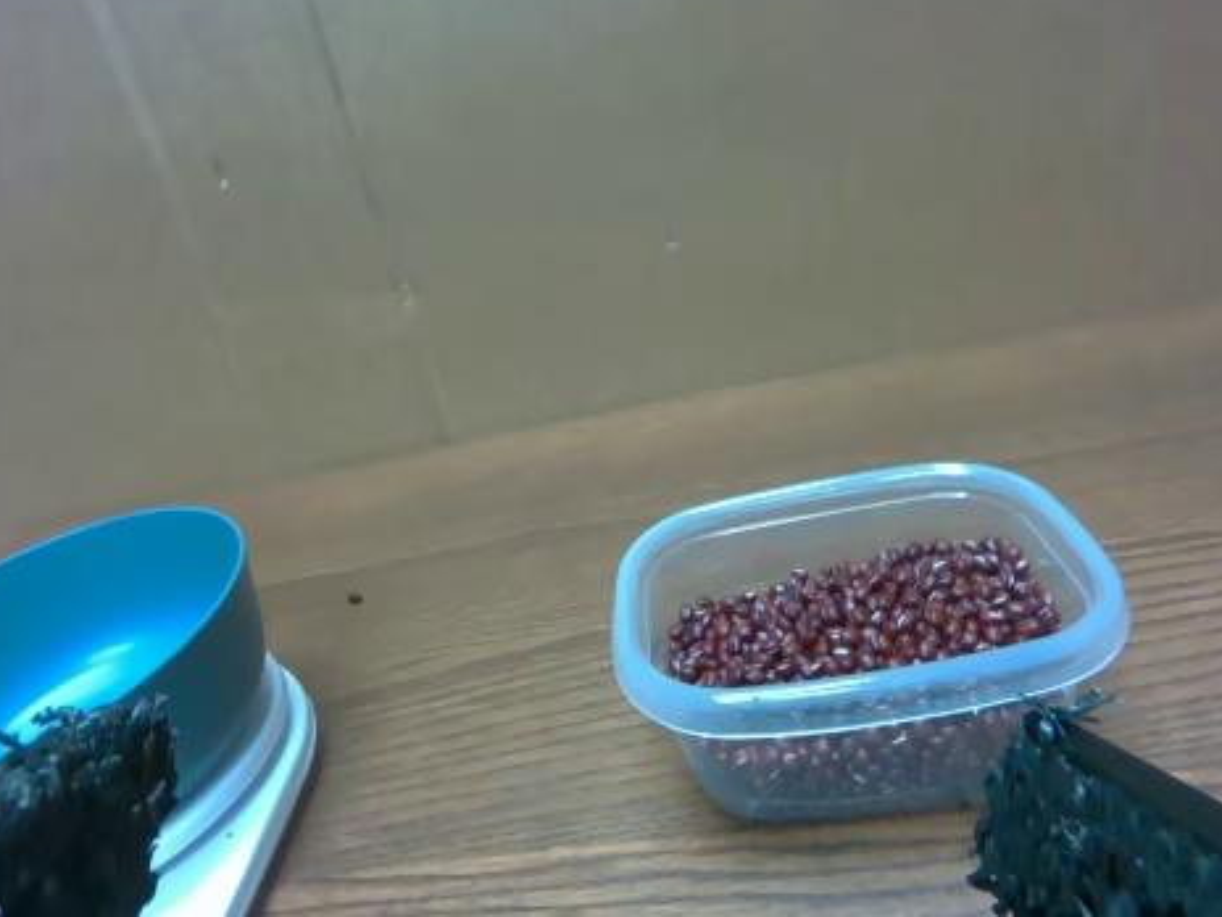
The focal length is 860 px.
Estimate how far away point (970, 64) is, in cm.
52.3
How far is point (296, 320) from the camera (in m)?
0.62
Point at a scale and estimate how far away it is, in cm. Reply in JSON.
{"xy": [225, 826], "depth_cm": 31.4}
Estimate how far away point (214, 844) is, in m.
0.31
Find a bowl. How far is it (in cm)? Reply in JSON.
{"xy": [857, 744], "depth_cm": 25.4}
